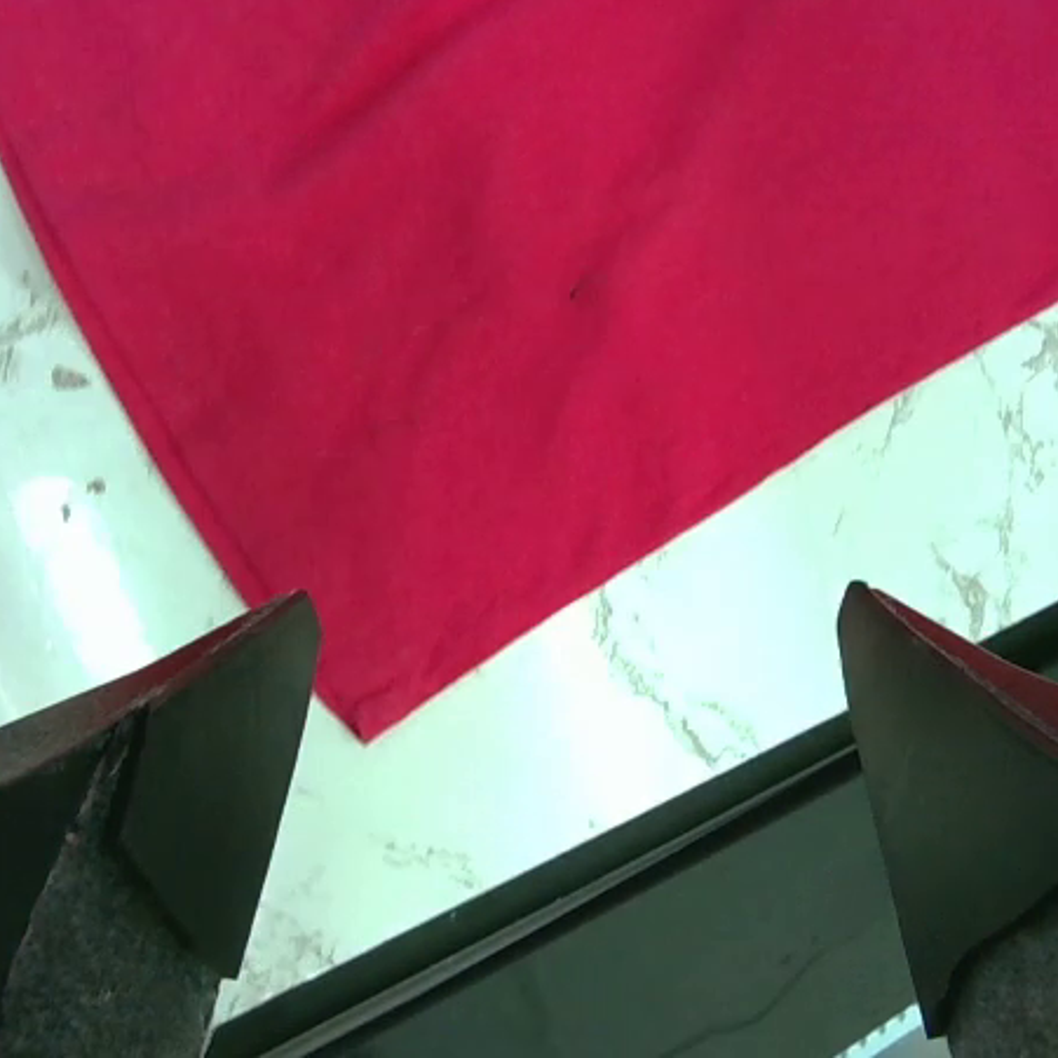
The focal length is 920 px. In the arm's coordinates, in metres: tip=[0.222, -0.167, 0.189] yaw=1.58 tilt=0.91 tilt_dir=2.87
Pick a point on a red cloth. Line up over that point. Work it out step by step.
Red cloth: at (468, 249)
Spot straight below the gripper: (402, 544)
Error right in the picture ≈ 0.023 m
Error up in the picture ≈ 0.101 m
Picture right, in the arm's axes = (cos(yaw), sin(yaw)) = (cos(1.58), sin(1.58)) = (-0.009, 1.000)
Picture up, in the arm's axes = (-sin(yaw), cos(yaw)) = (-1.000, -0.009)
Move = error right × picture right + error up × picture up = 0.023 × (-0.009, 1.000) + 0.101 × (-1.000, -0.009) = (-0.101, 0.022) m
New position = tip + move = (0.222, -0.167) + (-0.101, 0.022) = (0.121, -0.145) m
Distance to move = √((-0.101)² + 0.022²) = 0.103 m
Lined up already (within 0.02 m)? 0.103 ≥ 0.02, so no
